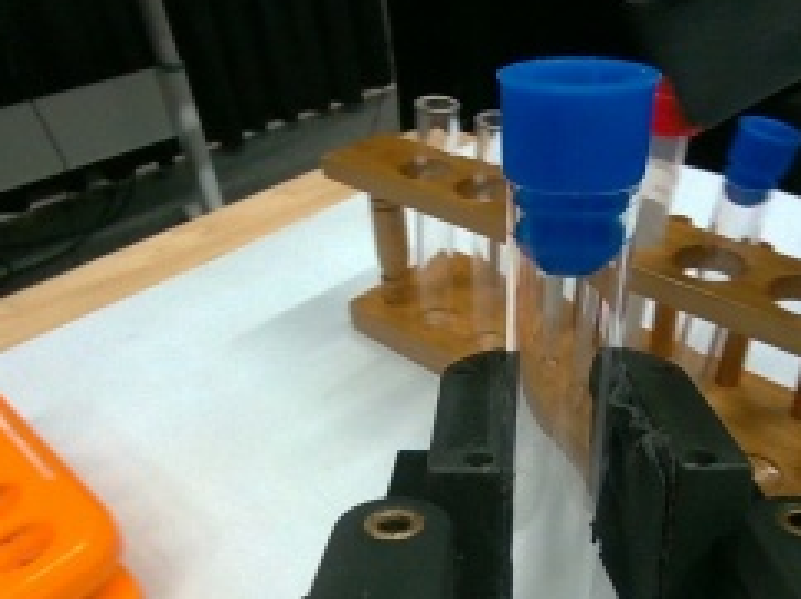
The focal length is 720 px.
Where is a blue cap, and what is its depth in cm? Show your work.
Position in the image: (766, 147)
Edge pixels: (733, 148), (783, 174)
Span in the image = √((783 − 733)² + (174 − 148)²) = 56 px
Physical span ≈ 1.5 cm
Depth = focal length × physical span ÷ span in the image = 720 × 1.5 ÷ 56 = 19.3 cm
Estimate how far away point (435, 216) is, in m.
0.263
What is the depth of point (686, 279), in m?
0.207
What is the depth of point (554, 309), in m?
0.071
